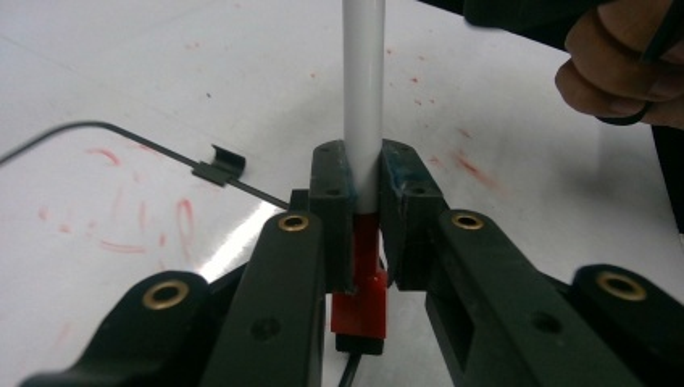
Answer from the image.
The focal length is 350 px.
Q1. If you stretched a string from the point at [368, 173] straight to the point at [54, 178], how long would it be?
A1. Estimated: 0.133 metres.

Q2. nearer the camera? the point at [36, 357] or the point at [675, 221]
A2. The nearer one is the point at [36, 357].

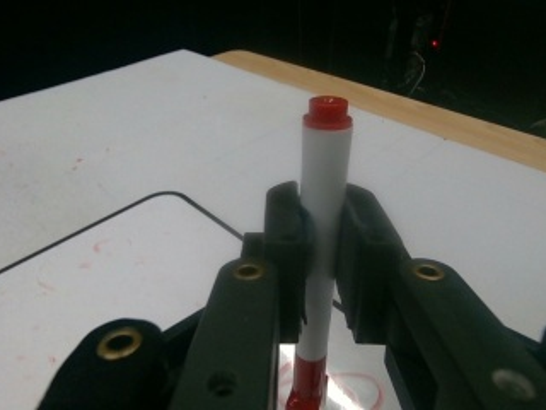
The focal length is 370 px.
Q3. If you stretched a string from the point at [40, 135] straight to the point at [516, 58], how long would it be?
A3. Estimated: 1.600 metres.

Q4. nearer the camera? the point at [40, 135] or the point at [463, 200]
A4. The nearer one is the point at [463, 200].

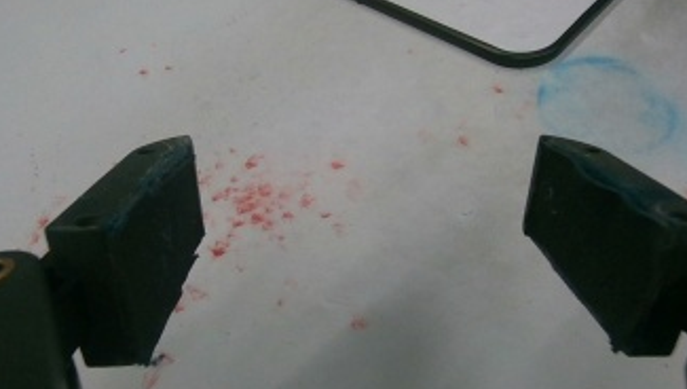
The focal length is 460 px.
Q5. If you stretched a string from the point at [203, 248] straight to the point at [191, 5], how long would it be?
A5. Estimated: 0.146 metres.

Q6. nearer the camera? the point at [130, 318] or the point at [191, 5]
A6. The nearer one is the point at [130, 318].

